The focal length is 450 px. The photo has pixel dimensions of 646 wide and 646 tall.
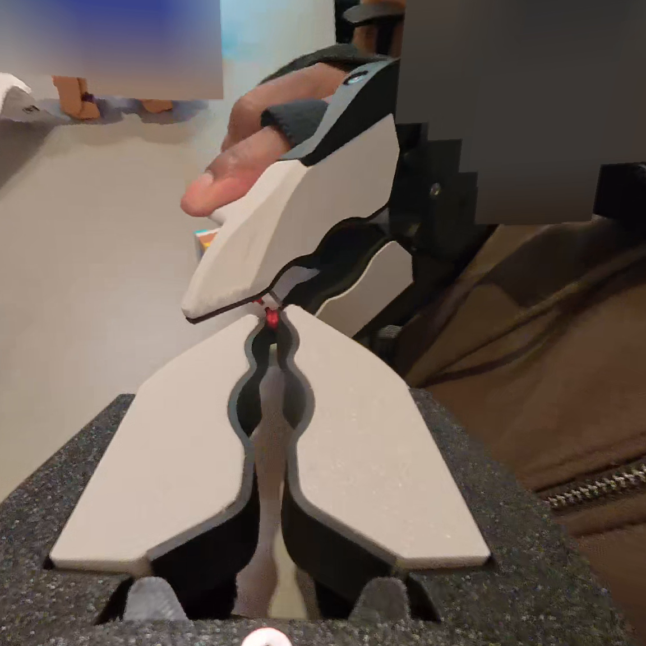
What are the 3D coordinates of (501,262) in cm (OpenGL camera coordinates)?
(8.3, 2.8, -22.9)

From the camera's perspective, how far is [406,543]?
6.6cm

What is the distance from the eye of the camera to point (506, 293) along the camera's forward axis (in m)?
0.220

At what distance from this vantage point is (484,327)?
0.215 meters

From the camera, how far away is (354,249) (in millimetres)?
175

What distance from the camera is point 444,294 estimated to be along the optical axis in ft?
0.808

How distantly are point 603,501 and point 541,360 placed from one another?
5.8 cm

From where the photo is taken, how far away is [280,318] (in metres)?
0.122

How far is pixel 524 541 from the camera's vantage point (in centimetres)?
6.8

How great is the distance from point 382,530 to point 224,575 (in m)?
0.028

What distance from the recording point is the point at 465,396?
20.2 centimetres

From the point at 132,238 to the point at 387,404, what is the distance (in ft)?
0.787

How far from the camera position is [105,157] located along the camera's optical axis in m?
0.334

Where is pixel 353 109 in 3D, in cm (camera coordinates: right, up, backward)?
(0.8, 6.5, -14.4)

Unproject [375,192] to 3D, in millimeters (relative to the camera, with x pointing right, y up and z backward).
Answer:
(17, 44, -162)
